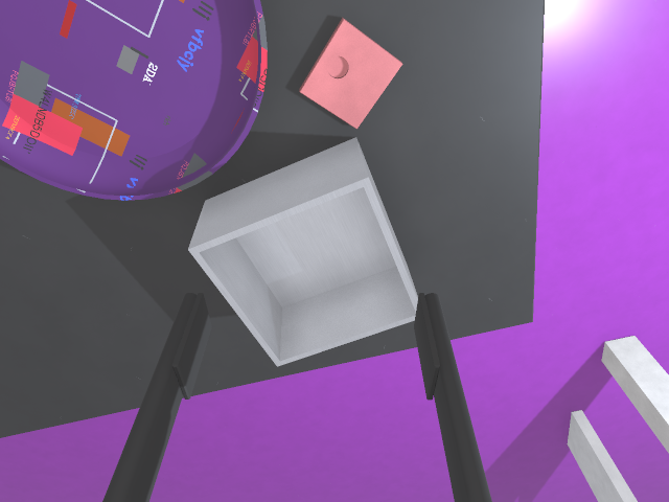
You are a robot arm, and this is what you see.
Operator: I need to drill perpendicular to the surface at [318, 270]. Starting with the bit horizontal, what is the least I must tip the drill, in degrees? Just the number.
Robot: 90
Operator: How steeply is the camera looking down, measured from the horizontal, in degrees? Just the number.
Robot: 54
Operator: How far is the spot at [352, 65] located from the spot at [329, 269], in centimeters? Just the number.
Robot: 20.6
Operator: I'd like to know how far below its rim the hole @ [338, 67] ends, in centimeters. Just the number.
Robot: 0.3
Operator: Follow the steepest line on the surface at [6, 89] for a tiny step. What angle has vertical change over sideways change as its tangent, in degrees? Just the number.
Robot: 0
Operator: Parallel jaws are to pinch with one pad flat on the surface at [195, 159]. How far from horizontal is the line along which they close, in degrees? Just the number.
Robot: 57
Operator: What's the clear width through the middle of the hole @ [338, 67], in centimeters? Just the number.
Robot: 1.7
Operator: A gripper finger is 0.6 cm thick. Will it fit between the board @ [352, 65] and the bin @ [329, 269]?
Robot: yes
